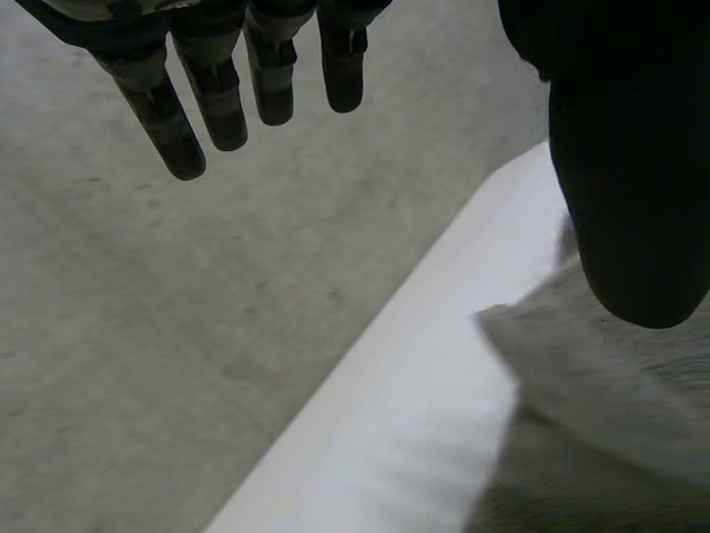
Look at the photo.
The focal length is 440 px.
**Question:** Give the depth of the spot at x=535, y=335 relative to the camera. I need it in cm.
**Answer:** 33.3 cm

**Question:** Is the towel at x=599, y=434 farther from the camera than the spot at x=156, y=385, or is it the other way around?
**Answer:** the spot at x=156, y=385

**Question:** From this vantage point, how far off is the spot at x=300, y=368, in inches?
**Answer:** 25.4 in

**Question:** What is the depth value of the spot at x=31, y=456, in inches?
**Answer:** 19.3 in

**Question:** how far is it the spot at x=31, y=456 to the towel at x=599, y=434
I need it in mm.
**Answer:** 576 mm

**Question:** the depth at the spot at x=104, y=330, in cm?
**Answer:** 54.7 cm

